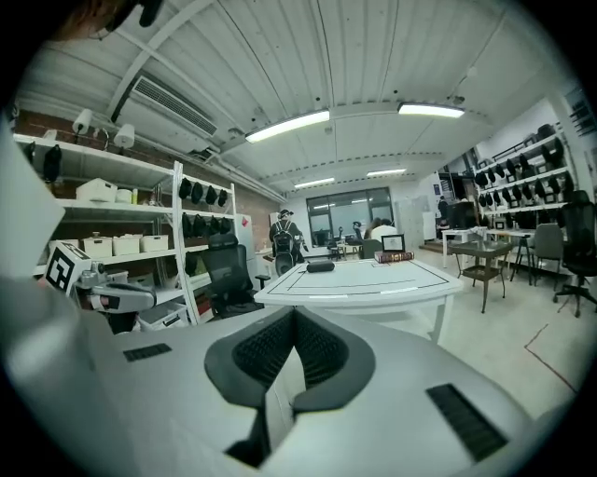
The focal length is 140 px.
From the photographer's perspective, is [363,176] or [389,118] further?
[363,176]

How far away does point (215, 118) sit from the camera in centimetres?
159.9

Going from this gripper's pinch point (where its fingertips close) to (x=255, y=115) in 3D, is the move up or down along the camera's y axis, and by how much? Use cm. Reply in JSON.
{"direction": "up", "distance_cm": 192.2}

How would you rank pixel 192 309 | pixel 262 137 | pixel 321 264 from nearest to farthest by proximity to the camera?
pixel 321 264 → pixel 192 309 → pixel 262 137

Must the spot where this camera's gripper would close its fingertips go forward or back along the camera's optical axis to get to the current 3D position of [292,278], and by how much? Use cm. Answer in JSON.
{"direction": "forward", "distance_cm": 66.1}

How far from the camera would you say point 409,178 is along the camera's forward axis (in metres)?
4.509

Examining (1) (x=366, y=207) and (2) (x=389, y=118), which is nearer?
(2) (x=389, y=118)

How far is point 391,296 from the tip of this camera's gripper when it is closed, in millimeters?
446

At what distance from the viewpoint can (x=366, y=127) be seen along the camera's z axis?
217.2cm

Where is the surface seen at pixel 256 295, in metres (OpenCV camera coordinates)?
(-0.175, 0.253, 0.556)

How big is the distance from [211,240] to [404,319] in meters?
1.765

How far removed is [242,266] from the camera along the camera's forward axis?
1.589m

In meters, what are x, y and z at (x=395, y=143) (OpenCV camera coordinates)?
(2.329, -2.251, 2.633)

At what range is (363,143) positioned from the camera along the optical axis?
272.9cm

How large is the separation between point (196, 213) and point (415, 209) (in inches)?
253.69

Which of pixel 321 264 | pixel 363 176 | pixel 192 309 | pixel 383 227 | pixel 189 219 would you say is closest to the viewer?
pixel 321 264

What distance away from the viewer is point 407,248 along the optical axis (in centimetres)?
451.7

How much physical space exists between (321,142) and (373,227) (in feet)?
7.040

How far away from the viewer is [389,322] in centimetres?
50.4

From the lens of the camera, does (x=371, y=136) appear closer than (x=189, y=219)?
No

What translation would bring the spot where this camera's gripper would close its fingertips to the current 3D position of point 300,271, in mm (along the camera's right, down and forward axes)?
(22, 172, 770)

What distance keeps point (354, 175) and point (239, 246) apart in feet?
15.380

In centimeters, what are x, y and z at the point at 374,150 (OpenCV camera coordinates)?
(196.8, -222.2, 305.5)

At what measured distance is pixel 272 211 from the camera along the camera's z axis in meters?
5.190

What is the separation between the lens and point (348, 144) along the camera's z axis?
2.837 metres

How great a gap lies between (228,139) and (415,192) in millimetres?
6373

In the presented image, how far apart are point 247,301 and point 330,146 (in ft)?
11.120
